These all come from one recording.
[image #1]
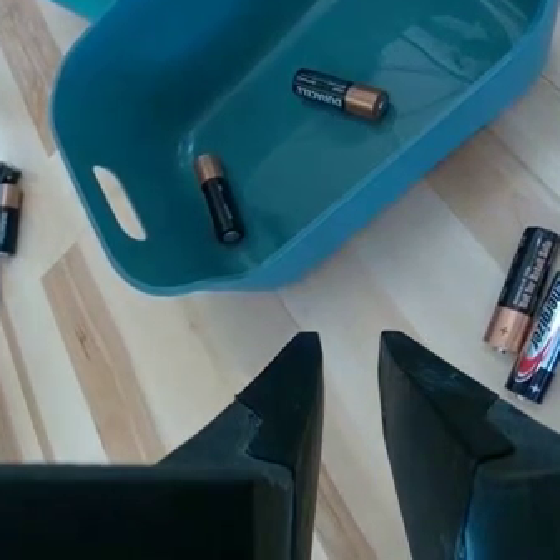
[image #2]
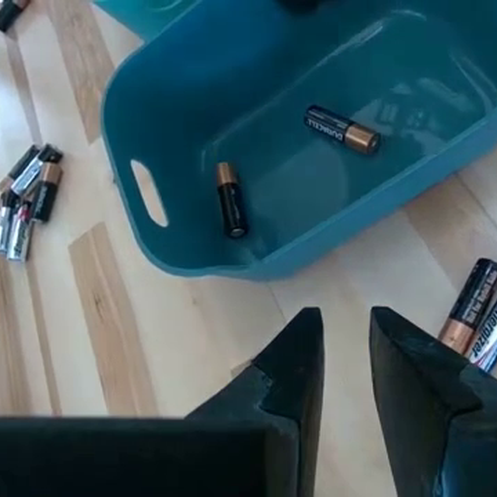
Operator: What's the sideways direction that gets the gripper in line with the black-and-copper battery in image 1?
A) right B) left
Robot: A
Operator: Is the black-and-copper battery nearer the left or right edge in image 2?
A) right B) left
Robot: A
